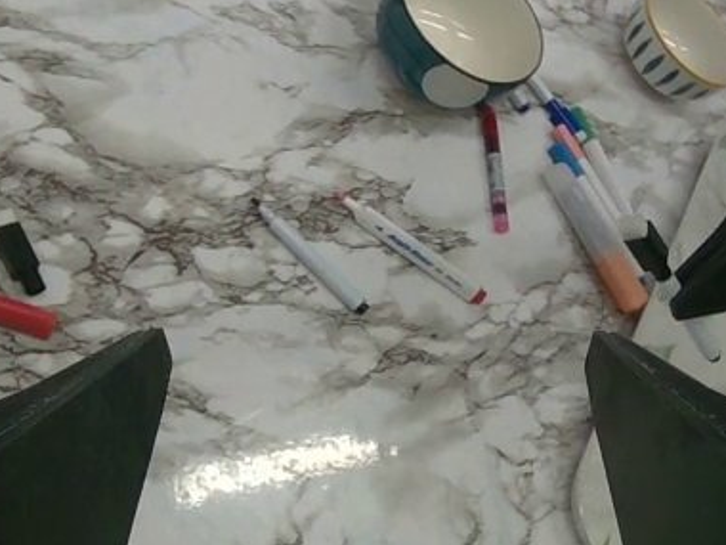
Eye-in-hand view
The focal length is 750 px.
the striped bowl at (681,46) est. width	99mm
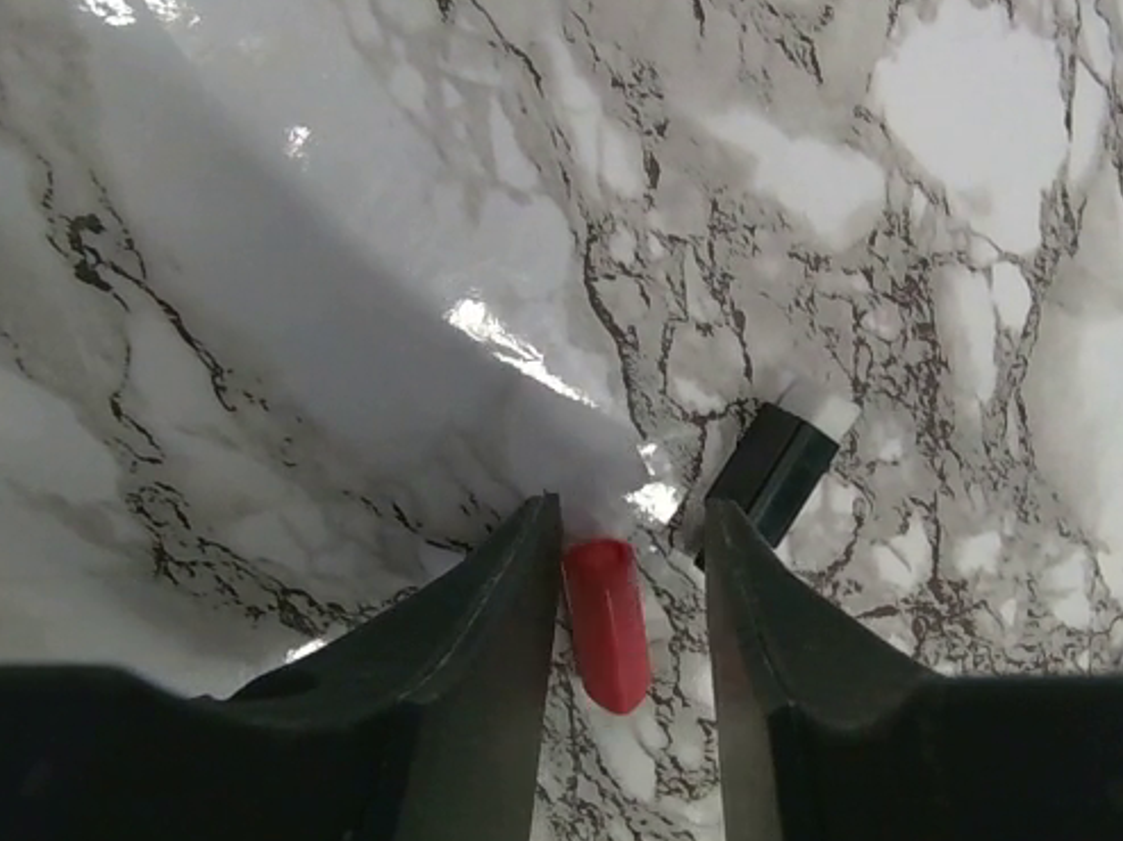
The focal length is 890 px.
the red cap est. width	12mm
